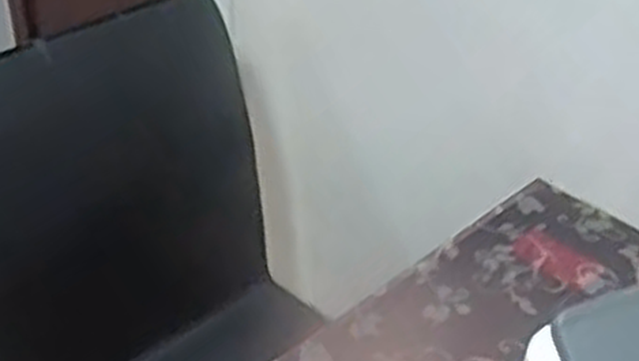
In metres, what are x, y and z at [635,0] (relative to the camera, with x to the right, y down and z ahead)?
(0.346, -0.197, 1.042)

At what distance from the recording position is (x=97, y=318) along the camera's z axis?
1.37m

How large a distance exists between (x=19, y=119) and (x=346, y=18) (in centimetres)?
42.7

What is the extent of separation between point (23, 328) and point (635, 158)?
81.2cm

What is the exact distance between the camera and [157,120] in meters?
1.27

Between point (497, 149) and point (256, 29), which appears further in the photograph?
point (256, 29)

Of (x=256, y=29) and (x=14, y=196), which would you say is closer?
(x=14, y=196)

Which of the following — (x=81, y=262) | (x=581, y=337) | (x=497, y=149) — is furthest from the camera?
(x=81, y=262)

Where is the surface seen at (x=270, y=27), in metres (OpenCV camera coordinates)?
(-0.066, -0.209, 1.339)

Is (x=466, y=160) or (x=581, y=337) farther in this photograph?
(x=466, y=160)

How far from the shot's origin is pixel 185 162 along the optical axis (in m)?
1.33

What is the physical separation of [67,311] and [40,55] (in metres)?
0.39

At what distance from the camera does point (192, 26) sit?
1.22m

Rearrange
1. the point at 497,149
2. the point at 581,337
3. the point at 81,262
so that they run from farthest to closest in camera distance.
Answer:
the point at 81,262 → the point at 497,149 → the point at 581,337

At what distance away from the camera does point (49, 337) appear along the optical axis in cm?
133.5

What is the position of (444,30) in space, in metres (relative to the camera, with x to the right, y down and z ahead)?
(0.155, -0.186, 1.194)

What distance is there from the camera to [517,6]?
3.726 ft

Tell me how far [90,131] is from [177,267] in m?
0.27

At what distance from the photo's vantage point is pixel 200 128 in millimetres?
1319

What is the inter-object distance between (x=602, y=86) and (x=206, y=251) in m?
0.63

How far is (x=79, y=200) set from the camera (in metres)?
1.27

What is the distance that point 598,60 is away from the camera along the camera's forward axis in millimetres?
1069

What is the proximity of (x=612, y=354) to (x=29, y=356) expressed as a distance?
3.886 ft
